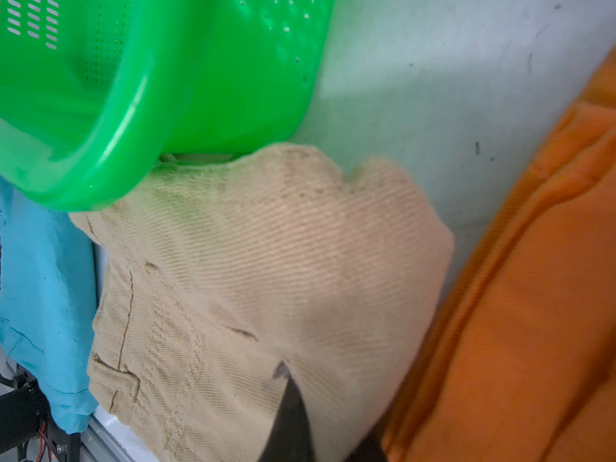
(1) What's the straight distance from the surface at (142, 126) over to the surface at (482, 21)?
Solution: 12.5 cm
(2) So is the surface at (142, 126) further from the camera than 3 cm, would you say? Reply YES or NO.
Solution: YES
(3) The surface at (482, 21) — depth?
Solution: 9.6 cm
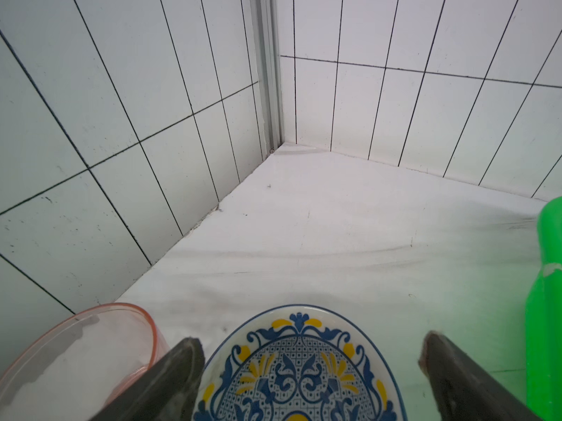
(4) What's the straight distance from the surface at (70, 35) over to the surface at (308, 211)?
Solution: 29.4 cm
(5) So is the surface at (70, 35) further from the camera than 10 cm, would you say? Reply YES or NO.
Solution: YES
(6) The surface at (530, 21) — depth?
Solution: 23.6 cm
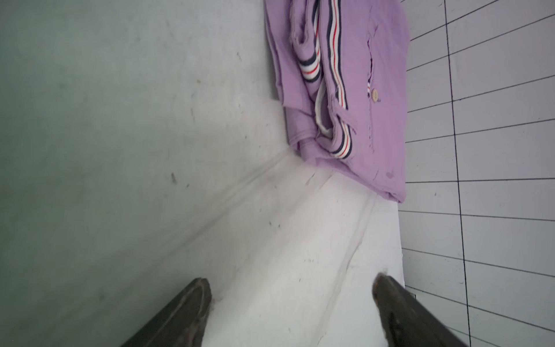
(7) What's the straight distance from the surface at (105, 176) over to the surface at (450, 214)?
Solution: 51.4 cm
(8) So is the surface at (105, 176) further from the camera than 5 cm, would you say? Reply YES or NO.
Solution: YES
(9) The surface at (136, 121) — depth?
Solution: 7.8 cm
